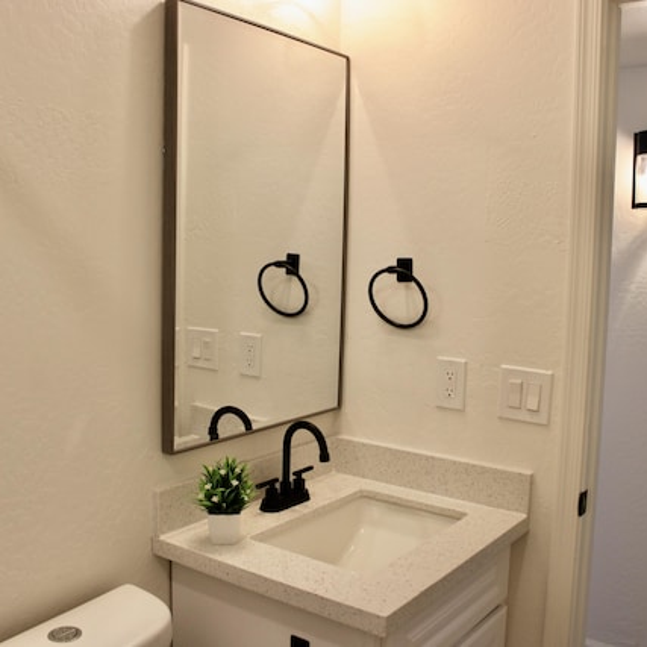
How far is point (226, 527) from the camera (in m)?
1.636
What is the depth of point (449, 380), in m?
1.962
